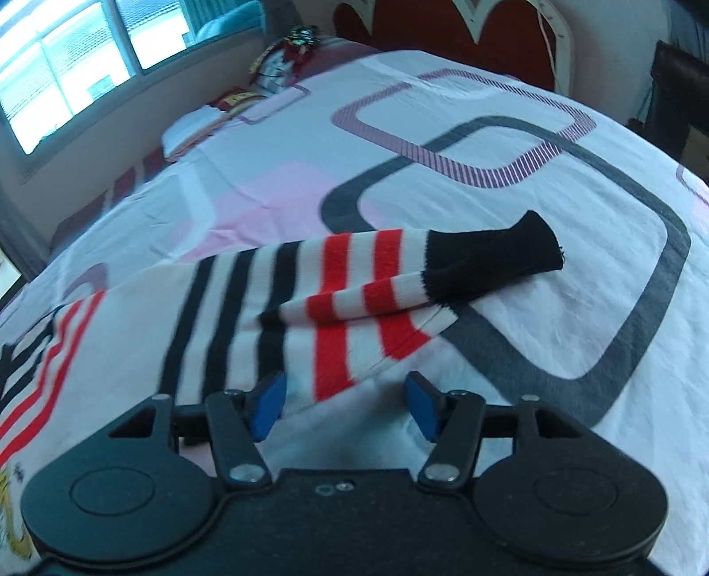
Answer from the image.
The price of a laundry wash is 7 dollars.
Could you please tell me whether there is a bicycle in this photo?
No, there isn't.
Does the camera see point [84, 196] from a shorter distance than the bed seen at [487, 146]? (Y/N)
N.
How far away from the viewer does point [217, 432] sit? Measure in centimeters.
7.0 centimeters or so.
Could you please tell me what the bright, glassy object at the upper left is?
A window.
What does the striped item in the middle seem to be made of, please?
It seems to be made of soft knitted fabric.
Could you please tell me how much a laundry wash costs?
7 dollars.
